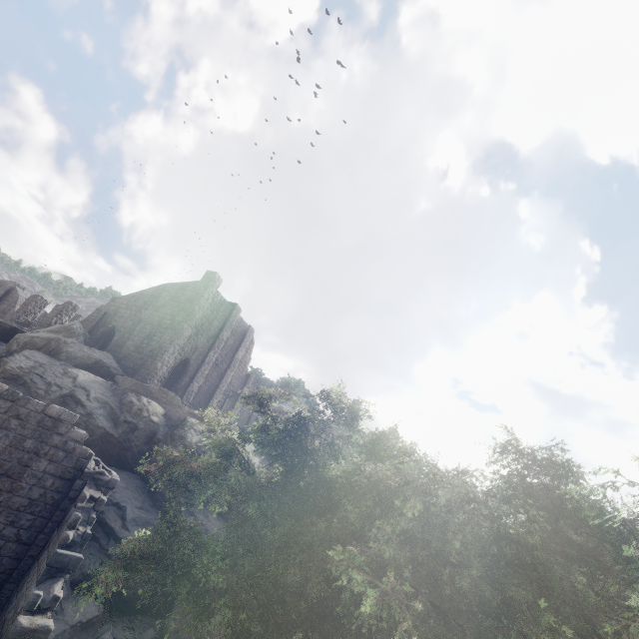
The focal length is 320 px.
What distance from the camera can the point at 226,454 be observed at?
39.0 feet

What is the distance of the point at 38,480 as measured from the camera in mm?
11555

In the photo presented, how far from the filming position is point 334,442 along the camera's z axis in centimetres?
1065

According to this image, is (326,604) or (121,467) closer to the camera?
(326,604)

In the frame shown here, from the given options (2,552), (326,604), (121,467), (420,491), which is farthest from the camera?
(121,467)

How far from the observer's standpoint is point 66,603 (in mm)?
12695

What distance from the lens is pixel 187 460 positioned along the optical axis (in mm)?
7699

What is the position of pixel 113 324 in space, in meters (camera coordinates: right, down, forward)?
(-19.69, 0.52, 30.52)

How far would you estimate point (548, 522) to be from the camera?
7258 mm

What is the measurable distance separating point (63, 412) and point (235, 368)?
2498cm

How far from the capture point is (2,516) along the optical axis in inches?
426

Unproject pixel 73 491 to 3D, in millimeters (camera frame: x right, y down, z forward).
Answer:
(-9153, 6406, 11883)

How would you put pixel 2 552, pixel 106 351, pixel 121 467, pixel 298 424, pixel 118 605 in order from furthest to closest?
pixel 106 351 > pixel 121 467 > pixel 118 605 > pixel 2 552 > pixel 298 424

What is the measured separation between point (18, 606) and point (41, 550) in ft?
7.70

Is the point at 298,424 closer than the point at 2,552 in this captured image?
Yes

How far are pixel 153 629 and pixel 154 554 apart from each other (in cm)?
1126

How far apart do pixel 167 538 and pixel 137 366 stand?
22.9m

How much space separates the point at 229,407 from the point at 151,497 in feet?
66.2

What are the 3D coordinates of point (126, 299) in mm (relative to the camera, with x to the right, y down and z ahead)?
(-19426, -2058, 32125)

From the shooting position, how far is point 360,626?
7.27 metres

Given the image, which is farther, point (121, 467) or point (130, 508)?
point (121, 467)

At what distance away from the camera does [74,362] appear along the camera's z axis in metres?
22.1

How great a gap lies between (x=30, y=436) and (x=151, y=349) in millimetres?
16828
